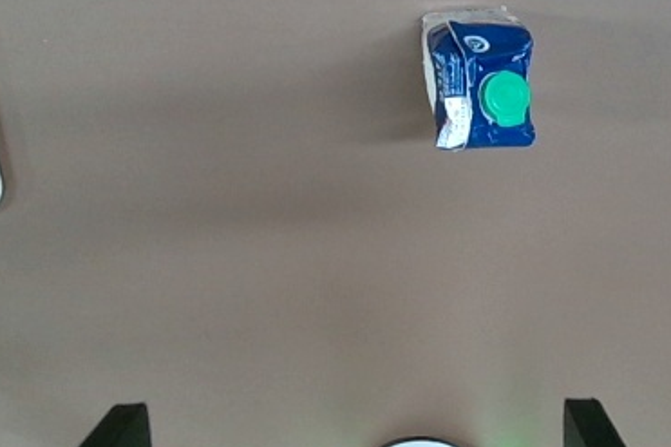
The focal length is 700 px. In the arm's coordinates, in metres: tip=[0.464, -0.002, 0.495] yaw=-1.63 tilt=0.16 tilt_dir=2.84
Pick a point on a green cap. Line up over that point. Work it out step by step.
Green cap: at (505, 95)
Going straight down, the gripper lands at: (408, 74)
Gap right in the picture ~ 0.066 m
Gap up in the picture ~ 0.019 m, ignoring height (the point only appears below the landing spot because of the viewpoint)
Picture right, in the arm's axes = (cos(yaw), sin(yaw)) = (cos(-1.63), sin(-1.63)) = (-0.059, -0.998)
Picture up, in the arm's axes = (-sin(yaw), cos(yaw)) = (0.998, -0.059)
Move = gap right * picture right + gap up * picture up = 0.066 * (-0.059, -0.998) + 0.019 * (0.998, -0.059) = (0.015, -0.067) m
New position = tip + move = (0.464, -0.002) + (0.015, -0.067) = (0.479, -0.069) m
Distance to move = sqrt(0.015**2 + (-0.067)**2) = 0.069 m
Already lined up (within 0.02 m)? 0.069 >= 0.02, so no
